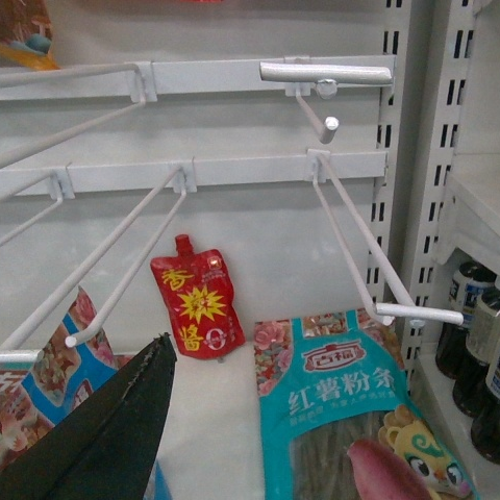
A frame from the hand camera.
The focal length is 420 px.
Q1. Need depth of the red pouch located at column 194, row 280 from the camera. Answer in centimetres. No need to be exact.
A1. Approximately 53 cm.

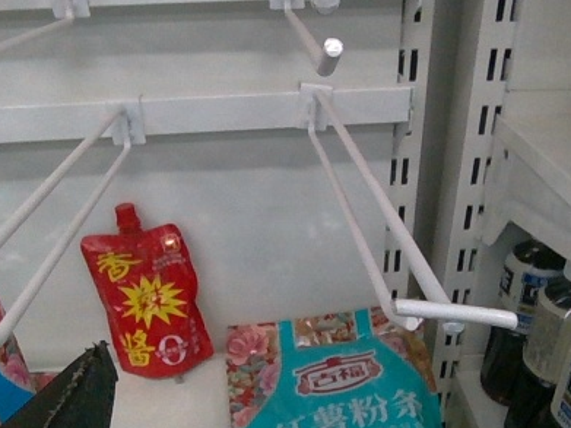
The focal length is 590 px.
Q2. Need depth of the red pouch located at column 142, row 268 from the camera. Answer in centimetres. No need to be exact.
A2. Approximately 53 cm.

